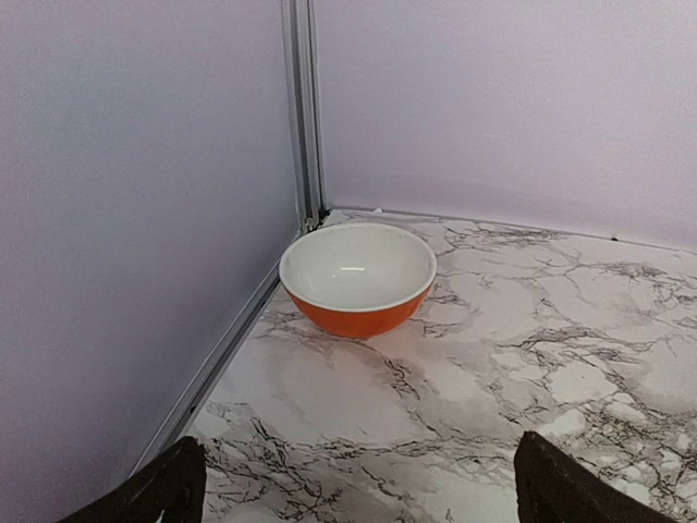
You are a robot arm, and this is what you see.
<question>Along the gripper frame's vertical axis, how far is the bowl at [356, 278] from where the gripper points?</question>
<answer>5.0cm down</answer>
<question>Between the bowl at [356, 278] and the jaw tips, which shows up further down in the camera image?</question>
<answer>the jaw tips</answer>
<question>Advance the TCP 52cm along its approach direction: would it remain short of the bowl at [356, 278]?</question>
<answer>no</answer>
